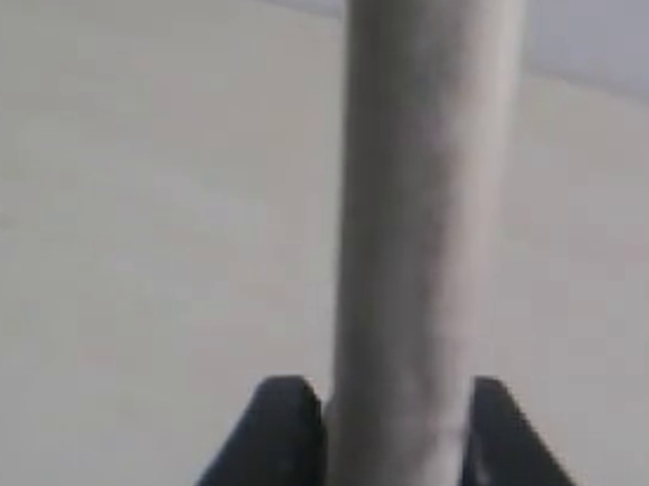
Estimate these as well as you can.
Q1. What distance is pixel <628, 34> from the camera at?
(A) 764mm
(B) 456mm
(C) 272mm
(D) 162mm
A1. (B) 456mm

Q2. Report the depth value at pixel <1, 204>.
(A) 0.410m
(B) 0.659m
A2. (A) 0.410m

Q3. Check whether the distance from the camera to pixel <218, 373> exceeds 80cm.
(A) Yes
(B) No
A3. (B) No

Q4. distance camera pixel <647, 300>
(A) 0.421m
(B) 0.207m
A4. (A) 0.421m

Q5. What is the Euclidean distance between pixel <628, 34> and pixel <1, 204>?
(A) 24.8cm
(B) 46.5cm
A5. (A) 24.8cm

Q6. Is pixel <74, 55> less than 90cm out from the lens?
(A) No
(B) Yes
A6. (B) Yes

